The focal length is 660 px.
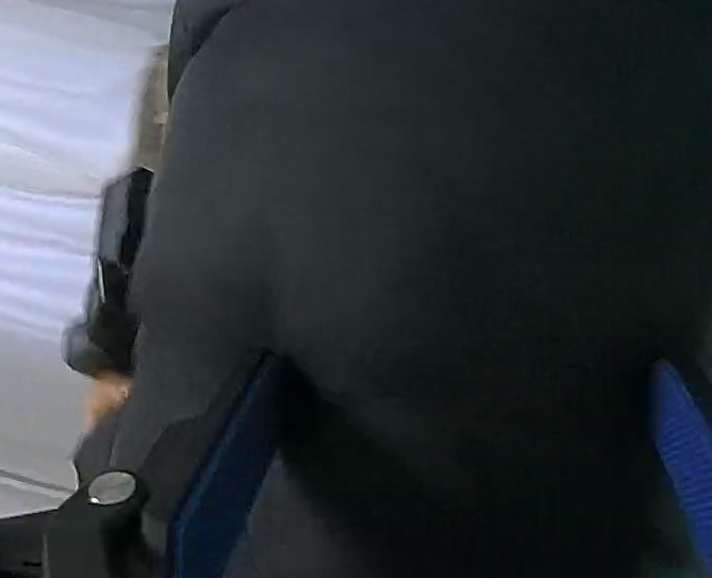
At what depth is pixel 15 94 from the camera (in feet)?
7.750

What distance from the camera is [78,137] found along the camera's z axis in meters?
2.470

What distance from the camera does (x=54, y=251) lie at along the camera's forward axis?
251.3 cm

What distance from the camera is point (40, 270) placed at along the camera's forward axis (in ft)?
8.211

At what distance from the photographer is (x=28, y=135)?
2.410 meters

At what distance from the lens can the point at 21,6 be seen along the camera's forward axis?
7.496 feet
